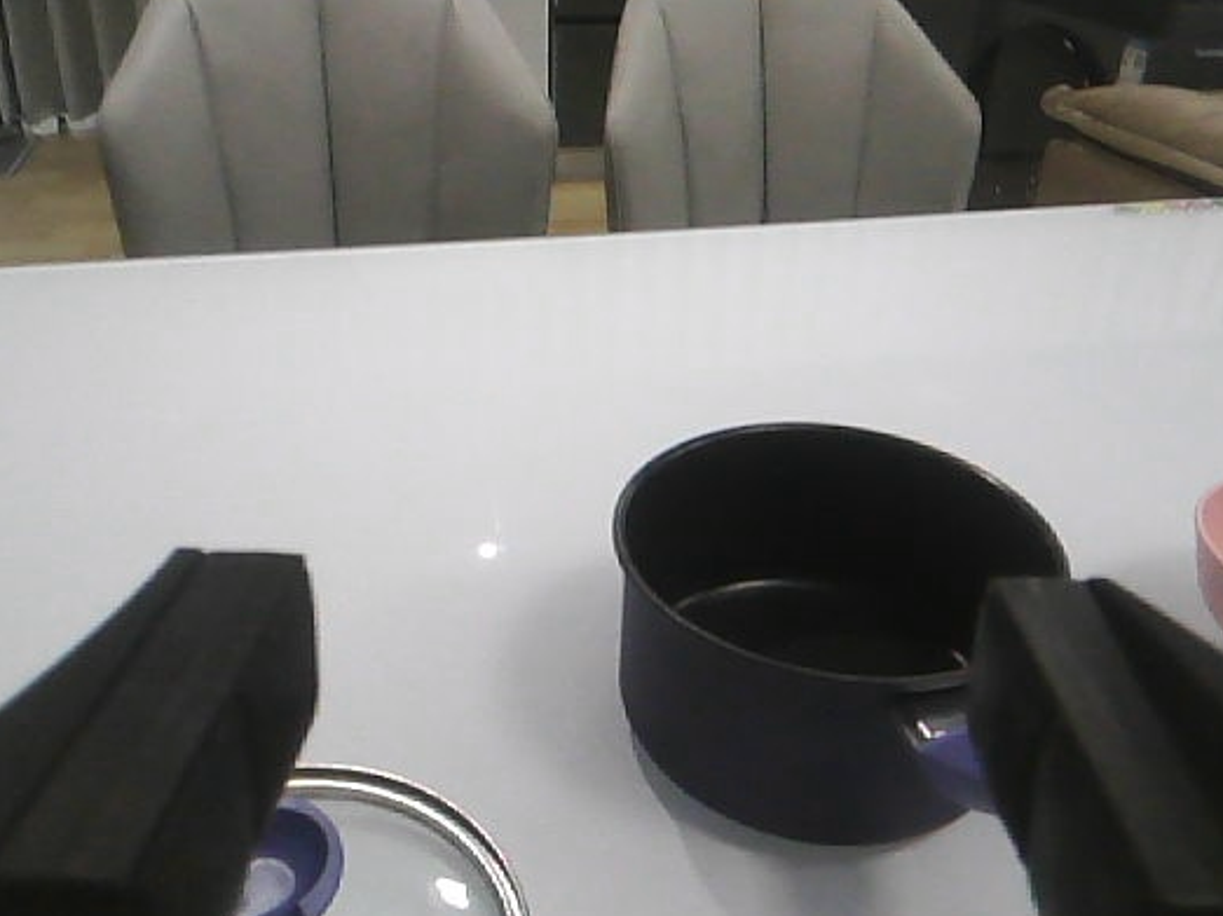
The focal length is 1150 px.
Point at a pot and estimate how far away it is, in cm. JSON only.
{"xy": [809, 565], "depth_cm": 54.1}
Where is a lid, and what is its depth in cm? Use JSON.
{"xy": [425, 910], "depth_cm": 38.5}
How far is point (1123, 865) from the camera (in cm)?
8.1
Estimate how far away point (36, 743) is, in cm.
8.2
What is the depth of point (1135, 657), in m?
0.10
